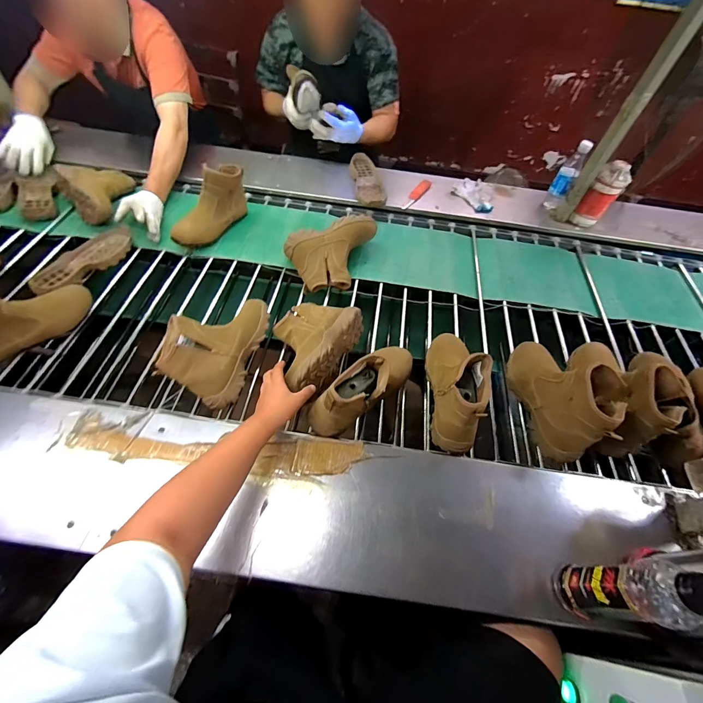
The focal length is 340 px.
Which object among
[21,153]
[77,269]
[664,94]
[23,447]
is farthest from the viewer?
[664,94]

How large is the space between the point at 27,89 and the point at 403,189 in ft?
4.178

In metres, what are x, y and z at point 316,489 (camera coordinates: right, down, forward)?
(-0.063, 0.247, 0.612)

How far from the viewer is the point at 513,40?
1.883 m

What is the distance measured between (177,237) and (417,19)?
190.8 centimetres

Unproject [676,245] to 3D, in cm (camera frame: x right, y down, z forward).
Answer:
(113.7, -37.1, 119.1)

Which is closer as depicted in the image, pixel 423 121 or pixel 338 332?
pixel 338 332

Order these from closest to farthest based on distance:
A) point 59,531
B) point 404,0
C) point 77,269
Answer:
point 59,531 < point 77,269 < point 404,0

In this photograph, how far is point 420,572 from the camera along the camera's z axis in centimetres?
55.5

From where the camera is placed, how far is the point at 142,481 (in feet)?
1.962

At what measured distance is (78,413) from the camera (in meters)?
0.648

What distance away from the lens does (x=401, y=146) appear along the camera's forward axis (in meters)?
2.313

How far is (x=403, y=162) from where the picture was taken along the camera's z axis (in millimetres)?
2383

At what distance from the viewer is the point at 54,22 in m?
1.018

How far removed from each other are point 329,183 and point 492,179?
876 mm

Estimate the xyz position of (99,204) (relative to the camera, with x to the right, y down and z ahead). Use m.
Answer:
(-0.709, -0.414, 0.958)

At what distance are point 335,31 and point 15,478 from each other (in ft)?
4.976

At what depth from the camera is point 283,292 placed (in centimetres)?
134.8

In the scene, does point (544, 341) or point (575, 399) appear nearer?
point (575, 399)

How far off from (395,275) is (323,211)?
0.364m

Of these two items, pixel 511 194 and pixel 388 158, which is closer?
pixel 511 194

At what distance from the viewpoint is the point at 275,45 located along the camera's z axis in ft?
4.143

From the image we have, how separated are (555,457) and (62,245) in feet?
4.390
